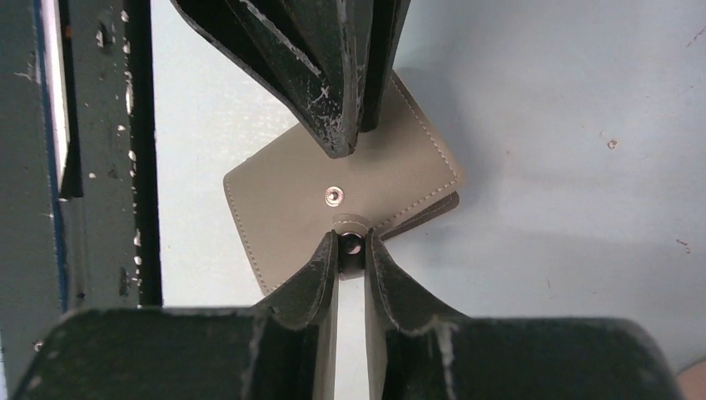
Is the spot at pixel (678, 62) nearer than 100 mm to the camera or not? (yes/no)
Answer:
no
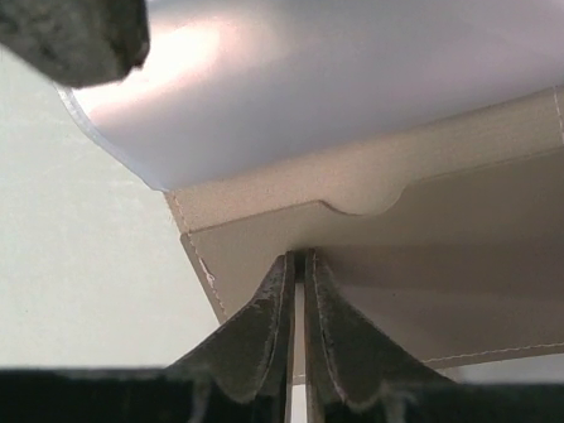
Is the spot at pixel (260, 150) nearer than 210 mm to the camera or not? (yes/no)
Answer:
yes
